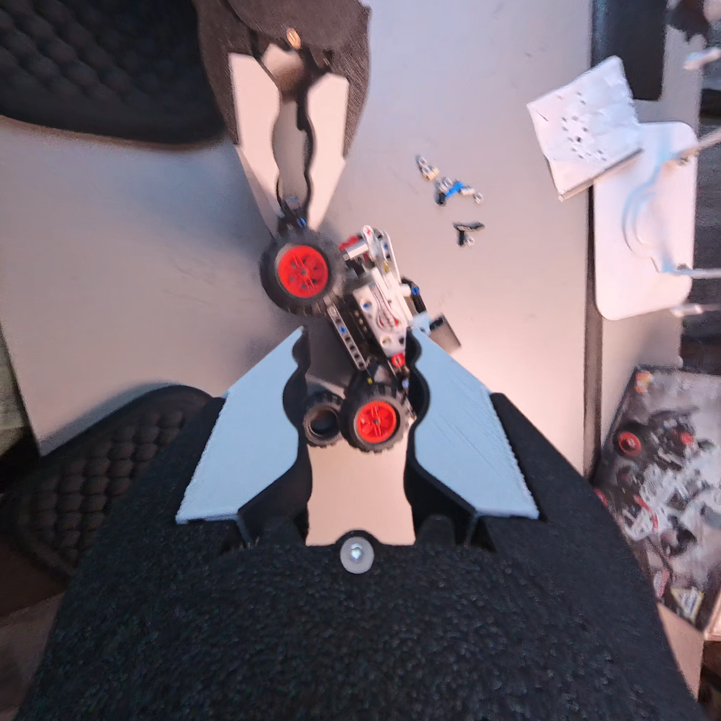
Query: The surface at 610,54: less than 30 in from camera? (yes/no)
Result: yes
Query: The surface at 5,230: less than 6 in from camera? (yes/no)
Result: no
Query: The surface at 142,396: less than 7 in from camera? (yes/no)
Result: no
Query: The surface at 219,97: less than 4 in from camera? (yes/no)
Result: no
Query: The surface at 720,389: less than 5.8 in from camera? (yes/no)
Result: no
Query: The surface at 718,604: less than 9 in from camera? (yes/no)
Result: no
